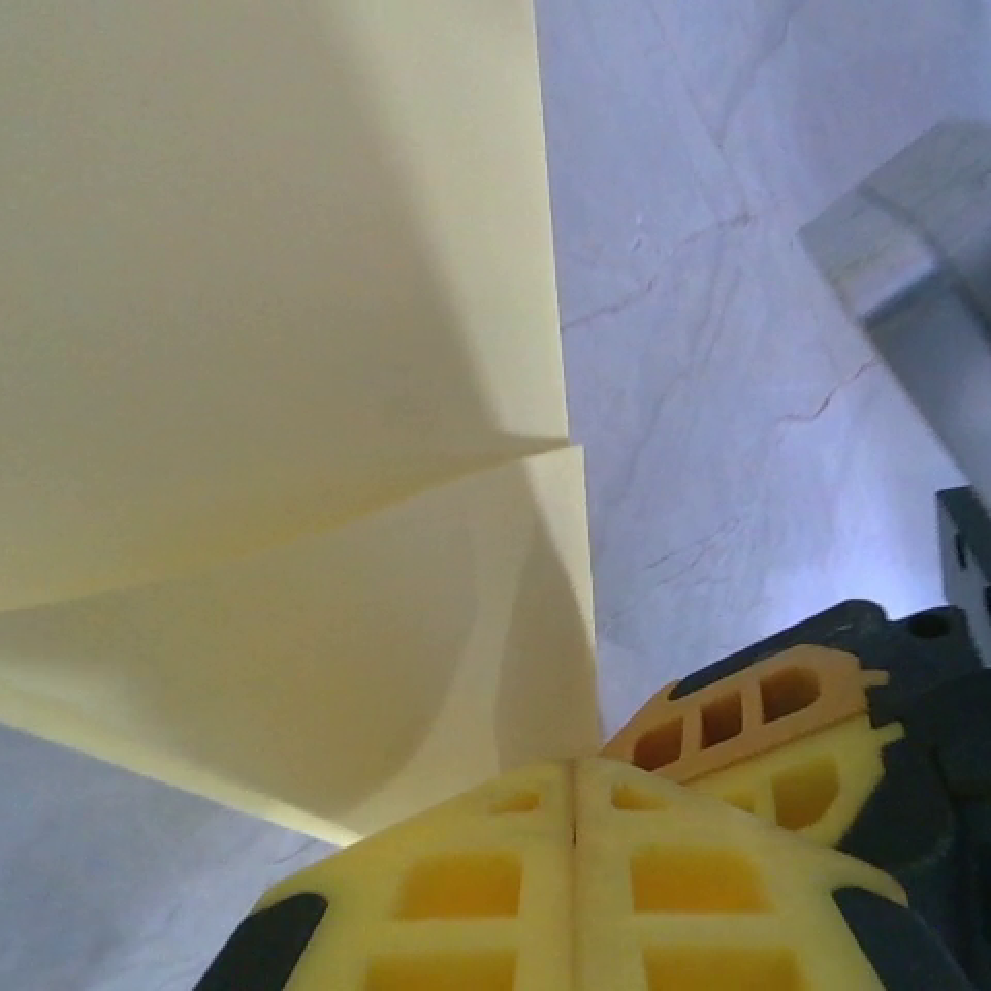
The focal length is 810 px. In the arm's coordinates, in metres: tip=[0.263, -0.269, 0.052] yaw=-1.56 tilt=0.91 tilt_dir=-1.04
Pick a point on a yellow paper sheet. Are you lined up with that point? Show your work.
Yellow paper sheet: pixel (345, 676)
Where the gripper would land if it went straight down: (404, 742)
Error right in the picture: about -0.009 m
Error up in the picture: about 0.012 m
Picture right, in the arm's axes = (cos(yaw), sin(yaw)) = (cos(-1.56), sin(-1.56)) = (0.011, -1.000)
Picture up, in the arm's axes = (-sin(yaw), cos(yaw)) = (1.000, 0.011)
Move = error right * picture right + error up * picture up = -0.009 * (0.011, -1.000) + 0.012 * (1.000, 0.011) = (0.012, 0.009) m
Goal = tip + move = (0.263, -0.269) + (0.012, 0.009) = (0.275, -0.260) m
Length of the move = sqrt(0.012^2 + 0.009^2) = 0.015 m
Lined up (within 0.02 m)? 0.015 < 0.02, so yes
